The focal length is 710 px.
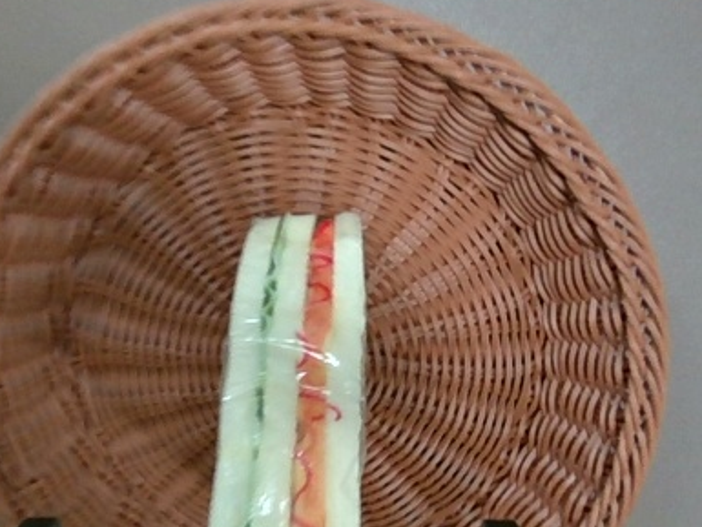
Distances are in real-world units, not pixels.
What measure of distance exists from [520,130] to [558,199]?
0.031 meters

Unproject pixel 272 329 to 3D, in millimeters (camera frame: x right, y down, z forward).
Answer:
(-29, 24, 259)

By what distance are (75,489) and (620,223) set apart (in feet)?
0.857

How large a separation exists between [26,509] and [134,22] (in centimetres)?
21.9

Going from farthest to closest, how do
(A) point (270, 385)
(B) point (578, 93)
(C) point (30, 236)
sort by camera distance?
(B) point (578, 93), (C) point (30, 236), (A) point (270, 385)

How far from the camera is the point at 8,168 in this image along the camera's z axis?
0.270 metres

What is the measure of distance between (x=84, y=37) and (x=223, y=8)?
9.1 cm

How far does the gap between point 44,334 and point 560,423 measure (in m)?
0.235

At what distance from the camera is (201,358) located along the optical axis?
32.0cm

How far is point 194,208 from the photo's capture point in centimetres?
31.1

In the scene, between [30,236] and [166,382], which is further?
[166,382]

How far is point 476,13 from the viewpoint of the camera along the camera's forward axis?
31.0cm

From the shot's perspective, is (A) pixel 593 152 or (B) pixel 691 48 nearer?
(A) pixel 593 152

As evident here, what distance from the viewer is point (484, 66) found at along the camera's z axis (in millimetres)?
259

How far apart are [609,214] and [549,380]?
90 mm

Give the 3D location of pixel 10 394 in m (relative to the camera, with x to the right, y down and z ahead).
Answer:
(-0.150, 0.058, 0.302)

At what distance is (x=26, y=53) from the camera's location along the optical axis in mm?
315

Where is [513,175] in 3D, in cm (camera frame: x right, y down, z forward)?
(6.6, -3.5, 29.1)

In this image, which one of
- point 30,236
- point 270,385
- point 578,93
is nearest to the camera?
point 270,385

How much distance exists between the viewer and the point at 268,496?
0.754 ft

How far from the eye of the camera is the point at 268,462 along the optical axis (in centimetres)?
23.5

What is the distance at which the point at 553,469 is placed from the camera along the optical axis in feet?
1.018

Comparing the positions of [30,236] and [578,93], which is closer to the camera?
[30,236]
